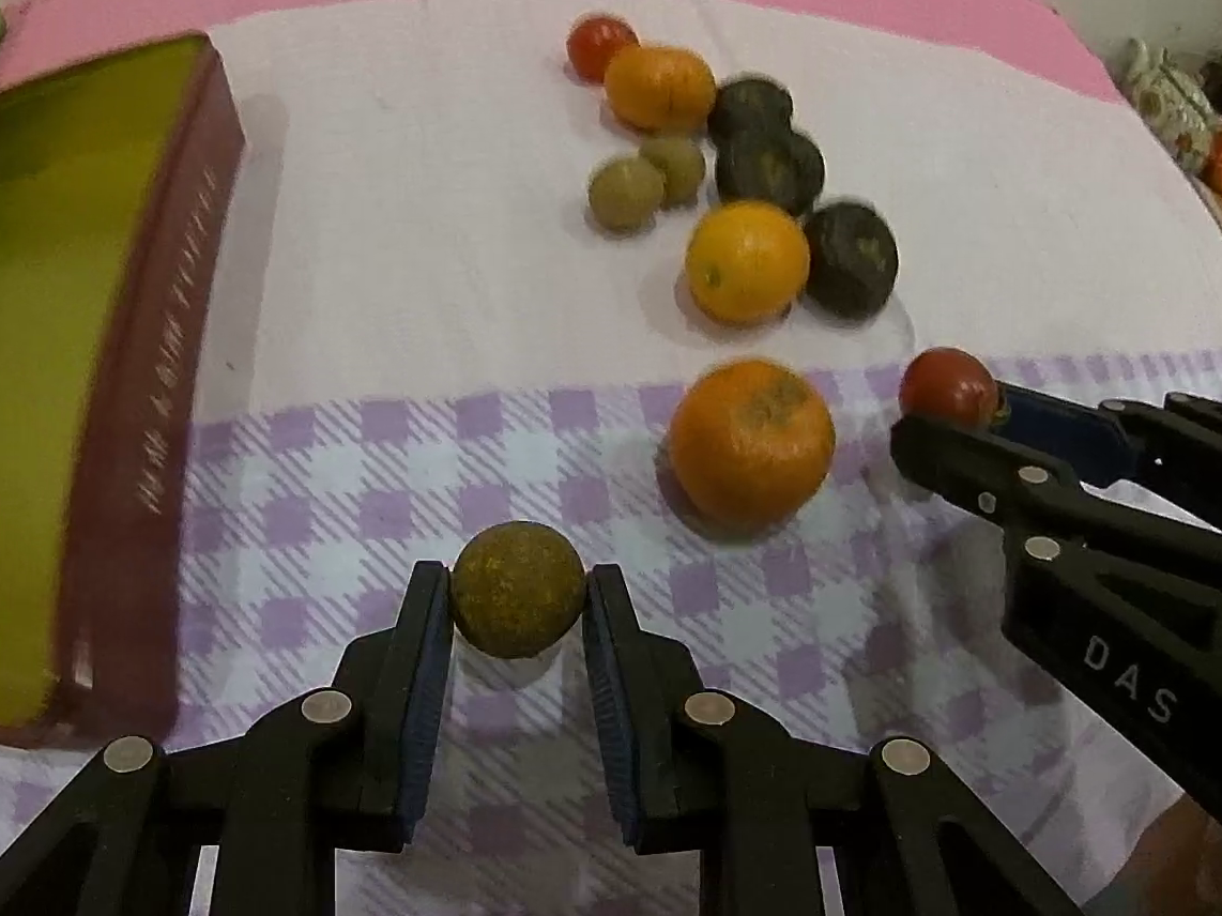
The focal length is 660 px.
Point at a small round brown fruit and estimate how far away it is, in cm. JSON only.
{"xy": [626, 189], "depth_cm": 19.7}
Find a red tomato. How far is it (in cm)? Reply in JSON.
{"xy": [596, 40], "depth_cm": 23.7}
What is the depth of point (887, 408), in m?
0.181
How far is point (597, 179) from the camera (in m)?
0.200
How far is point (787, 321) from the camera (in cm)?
19.6
